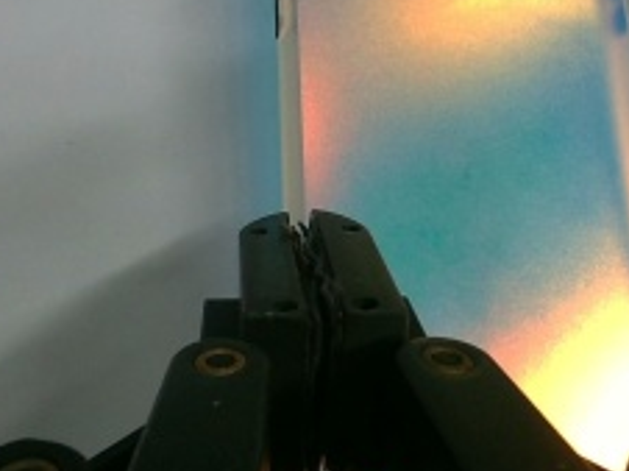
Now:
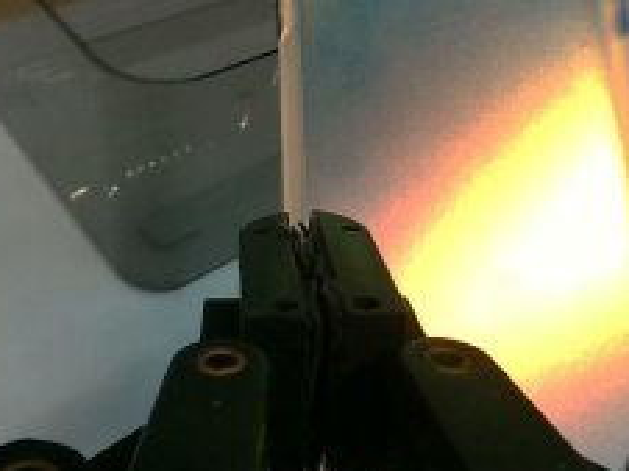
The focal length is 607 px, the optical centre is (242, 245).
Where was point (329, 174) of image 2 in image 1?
moved
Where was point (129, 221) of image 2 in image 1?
out of view
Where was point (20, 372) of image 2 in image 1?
[252, 25]
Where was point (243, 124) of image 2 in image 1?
out of view
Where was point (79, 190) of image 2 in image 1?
out of view
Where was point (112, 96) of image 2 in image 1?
out of view
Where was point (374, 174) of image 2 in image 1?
moved
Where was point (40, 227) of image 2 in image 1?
out of view
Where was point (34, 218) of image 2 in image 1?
out of view
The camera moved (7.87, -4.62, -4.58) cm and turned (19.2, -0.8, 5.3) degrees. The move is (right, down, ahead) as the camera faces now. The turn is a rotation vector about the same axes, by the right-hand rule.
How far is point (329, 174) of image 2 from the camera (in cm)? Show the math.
Match in image 1: it moved, so can't triangulate
Depth ~ 10.8 cm
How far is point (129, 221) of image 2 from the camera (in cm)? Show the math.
Match in image 1: out of view, so can't triangulate
Depth ~ 20.8 cm
